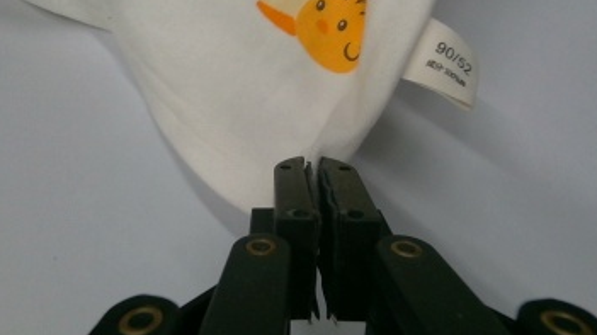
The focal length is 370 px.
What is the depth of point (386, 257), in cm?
6.7
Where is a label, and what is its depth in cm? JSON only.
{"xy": [449, 70], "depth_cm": 10.2}
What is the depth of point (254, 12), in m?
0.148
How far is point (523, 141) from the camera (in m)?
0.135
